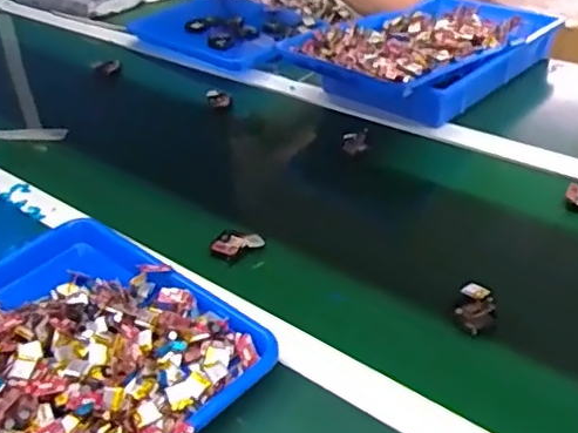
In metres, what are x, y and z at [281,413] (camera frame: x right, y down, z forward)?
(-0.006, 0.162, 0.566)

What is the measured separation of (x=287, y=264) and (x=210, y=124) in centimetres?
31.5

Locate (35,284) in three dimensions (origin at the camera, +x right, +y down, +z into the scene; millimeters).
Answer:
(-280, 75, 753)

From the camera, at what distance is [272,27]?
1.231 m

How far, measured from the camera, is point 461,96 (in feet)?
3.062

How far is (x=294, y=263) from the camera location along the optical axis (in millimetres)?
760

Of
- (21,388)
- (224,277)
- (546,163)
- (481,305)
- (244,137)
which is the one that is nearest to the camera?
(21,388)

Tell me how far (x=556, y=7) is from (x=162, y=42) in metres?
1.666

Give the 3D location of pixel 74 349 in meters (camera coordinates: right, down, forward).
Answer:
(-0.189, 0.116, 0.601)

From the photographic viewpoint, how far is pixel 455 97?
3.048 ft

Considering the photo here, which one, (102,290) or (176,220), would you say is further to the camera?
(176,220)

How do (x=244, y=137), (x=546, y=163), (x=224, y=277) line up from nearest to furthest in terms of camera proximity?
(x=224, y=277) → (x=546, y=163) → (x=244, y=137)

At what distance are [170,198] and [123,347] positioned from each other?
0.386 meters

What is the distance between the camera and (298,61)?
0.935 m

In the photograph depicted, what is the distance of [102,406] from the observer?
55.7 centimetres

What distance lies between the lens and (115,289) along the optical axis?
68.0cm

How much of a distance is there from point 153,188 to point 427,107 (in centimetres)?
38.9

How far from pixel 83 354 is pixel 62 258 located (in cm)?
19.8

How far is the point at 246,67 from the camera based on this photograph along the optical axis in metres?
1.103

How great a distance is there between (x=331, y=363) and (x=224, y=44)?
72.5cm

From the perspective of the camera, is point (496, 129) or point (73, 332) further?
point (496, 129)

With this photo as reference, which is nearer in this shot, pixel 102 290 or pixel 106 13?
pixel 102 290

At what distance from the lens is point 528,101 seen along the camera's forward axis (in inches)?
41.78
